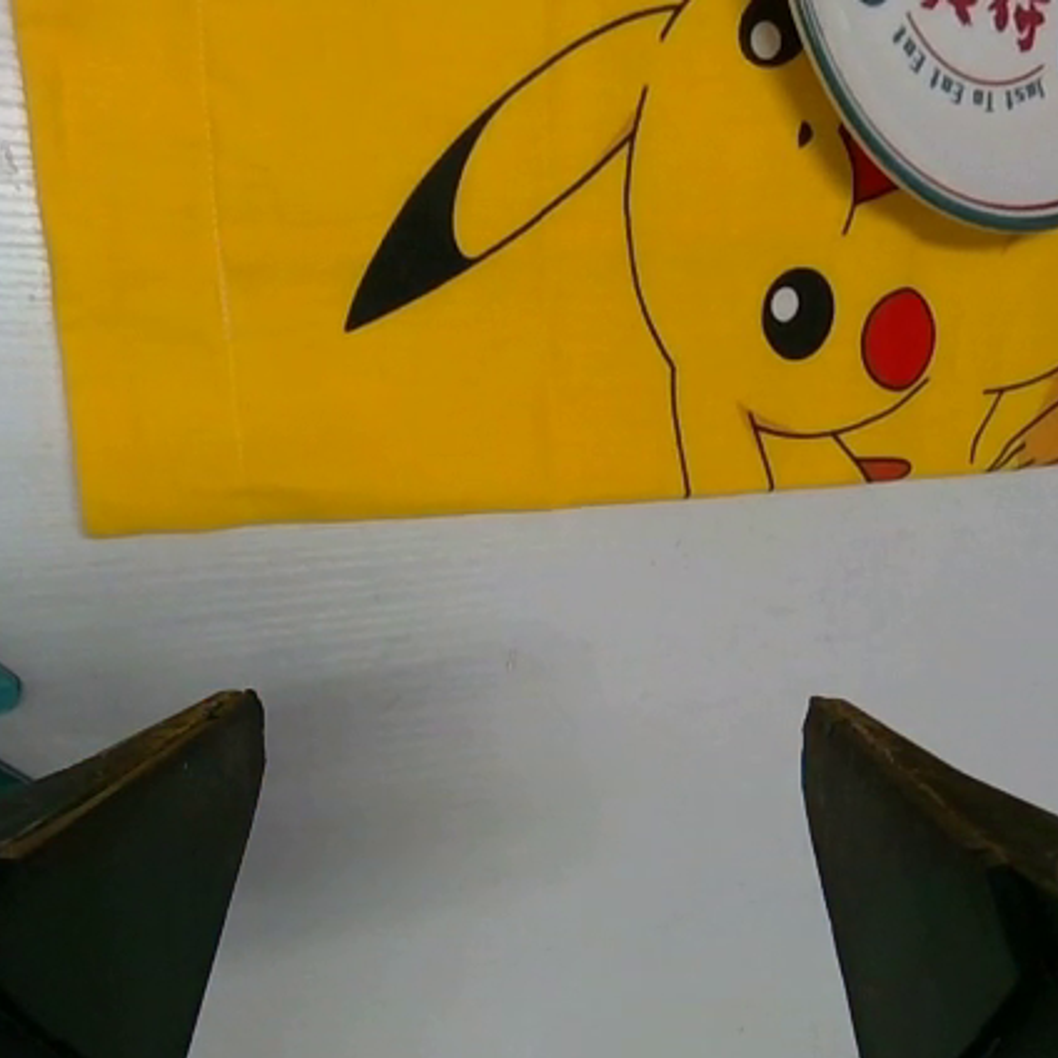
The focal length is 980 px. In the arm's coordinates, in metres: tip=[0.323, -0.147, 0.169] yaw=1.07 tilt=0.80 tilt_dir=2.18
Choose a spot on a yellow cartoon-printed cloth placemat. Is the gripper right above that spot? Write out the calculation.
Yellow cartoon-printed cloth placemat: at (400, 255)
Spot straight below the gripper: (327, 575)
Offset right in the picture ≈ 0.023 m
Offset up in the picture ≈ 0.090 m
Picture right, in the arm's axes = (cos(yaw), sin(yaw)) = (cos(1.07), sin(1.07)) = (0.480, 0.877)
Picture up, in the arm's axes = (-sin(yaw), cos(yaw)) = (-0.877, 0.480)
Move = offset right * picture right + offset up * picture up = 0.023 * (0.480, 0.877) + 0.090 * (-0.877, 0.480) = (-0.068, 0.063) m
Target = tip + move = (0.323, -0.147) + (-0.068, 0.063) = (0.255, -0.084) m
Distance to move = sqrt((-0.068)^2 + 0.063^2) = 0.093 m
Lined up (within 0.02 m)? 0.093 >= 0.02, so no
